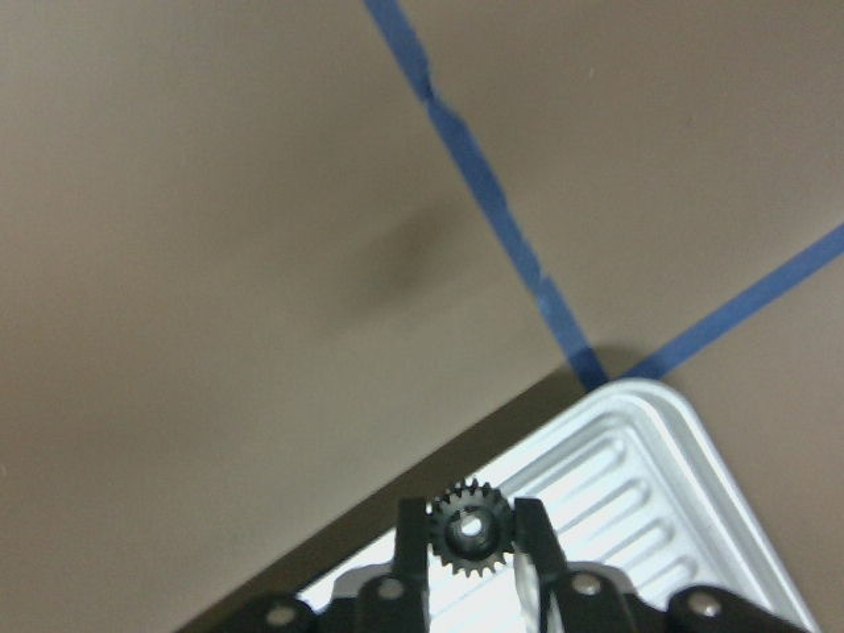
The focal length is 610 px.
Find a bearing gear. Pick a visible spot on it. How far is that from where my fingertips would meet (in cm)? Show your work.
Where the fingertips would meet: pixel (469, 537), depth: about 16.0 cm
Bearing gear: pixel (472, 514), depth: about 14.4 cm
Forward = object depth - fingertip depth = 14.4 - 16.0 = -1.6 cm
Right of the fingertips: about 0.0 cm
Down from the fingertips: about -1.1 cm
Straight-line distance = sqrt(forward^2 + right^2 + down^2) = sqrt((-1.6)^2 + 0.0^2 + (-1.1)^2) = 1.9 cm
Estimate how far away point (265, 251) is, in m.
0.213
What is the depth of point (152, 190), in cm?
20.6
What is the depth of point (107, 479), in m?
0.220
